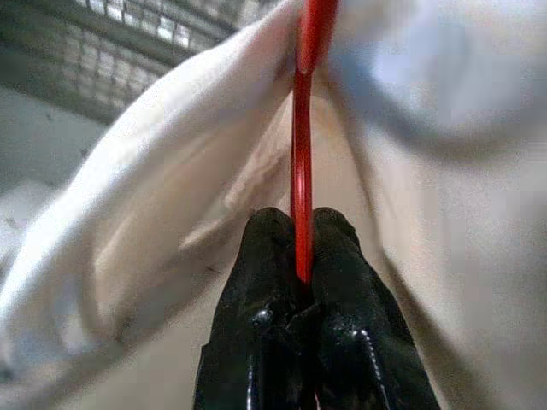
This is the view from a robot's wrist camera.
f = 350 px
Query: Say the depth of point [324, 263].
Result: 0.070 m
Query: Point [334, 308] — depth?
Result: 0.061 m
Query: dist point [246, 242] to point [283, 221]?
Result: 0.010 m
